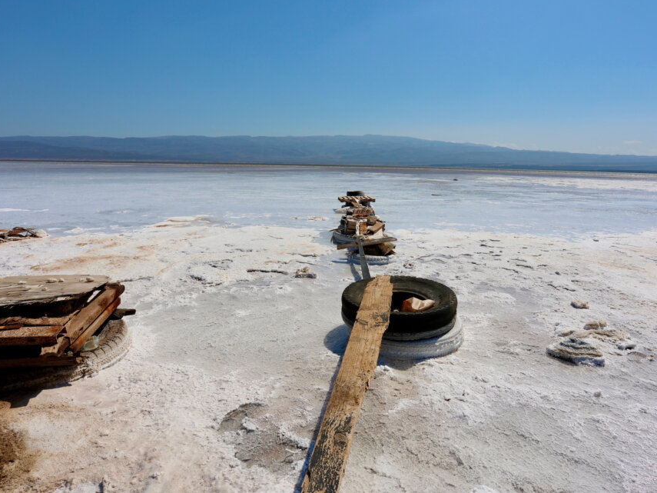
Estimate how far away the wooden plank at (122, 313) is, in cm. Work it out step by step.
Opposite edges: (112, 313), (135, 314)
Physical span: about 25.5 cm
Span in pixels = sqrt((135 - 112)^2 + (314 - 313)^2) = 23 px
Focal length: about 350 px
Distance = focal length * physical span / span in pixels = 350 * 25.5 / 23 = 388.0 cm
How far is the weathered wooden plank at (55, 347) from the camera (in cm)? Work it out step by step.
Opposite edges: (40, 354), (69, 338)
Physical span: about 27.4 cm
Span in pixels = sqrt((69 - 40)^2 + (354 - 338)^2) = 33 px
Distance = focal length * physical span / span in pixels = 350 * 27.4 / 33 = 290.6 cm
